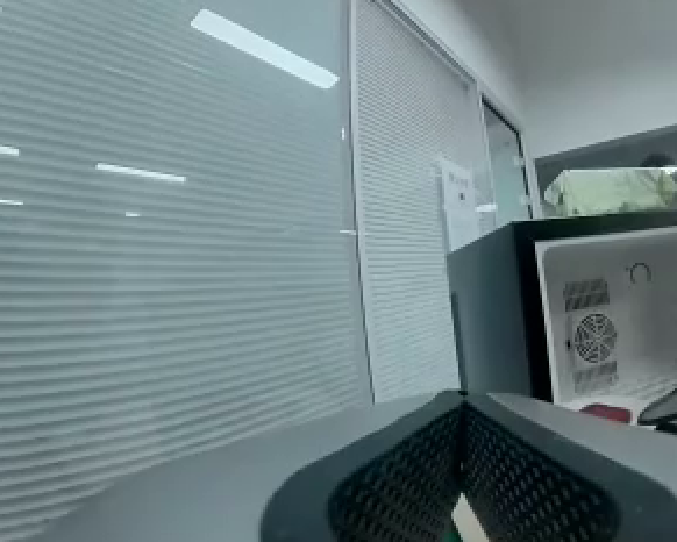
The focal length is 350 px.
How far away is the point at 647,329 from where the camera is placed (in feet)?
1.512

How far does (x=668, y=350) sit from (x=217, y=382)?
88.5 cm

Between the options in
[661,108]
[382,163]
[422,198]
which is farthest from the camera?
[661,108]

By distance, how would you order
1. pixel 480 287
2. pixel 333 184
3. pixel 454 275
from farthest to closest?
pixel 333 184 → pixel 454 275 → pixel 480 287

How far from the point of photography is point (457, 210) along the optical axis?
1485 mm

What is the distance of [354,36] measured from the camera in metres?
1.095

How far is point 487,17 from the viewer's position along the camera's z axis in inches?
84.73

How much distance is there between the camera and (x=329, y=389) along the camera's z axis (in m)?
0.936

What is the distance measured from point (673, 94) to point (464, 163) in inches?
77.45

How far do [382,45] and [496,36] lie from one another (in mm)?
1733

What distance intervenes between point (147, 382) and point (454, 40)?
208.3 cm

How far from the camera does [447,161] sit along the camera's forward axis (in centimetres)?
148.8

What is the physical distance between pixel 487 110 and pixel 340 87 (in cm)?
149.0

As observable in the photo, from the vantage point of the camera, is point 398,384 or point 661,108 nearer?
point 398,384

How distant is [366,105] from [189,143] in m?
0.647

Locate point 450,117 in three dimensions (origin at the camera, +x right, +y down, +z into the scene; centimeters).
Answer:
(52.2, -76.4, 157.2)

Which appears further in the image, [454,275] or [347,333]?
[347,333]

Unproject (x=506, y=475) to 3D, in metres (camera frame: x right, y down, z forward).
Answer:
(0.040, 0.056, 0.080)

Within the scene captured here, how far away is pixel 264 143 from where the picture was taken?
87.6 cm

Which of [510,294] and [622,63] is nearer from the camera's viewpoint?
[510,294]

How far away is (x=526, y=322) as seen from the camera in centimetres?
29.5

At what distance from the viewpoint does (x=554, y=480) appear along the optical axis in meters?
0.063

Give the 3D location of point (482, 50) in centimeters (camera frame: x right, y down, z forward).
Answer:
(91.1, -152.9, 197.7)
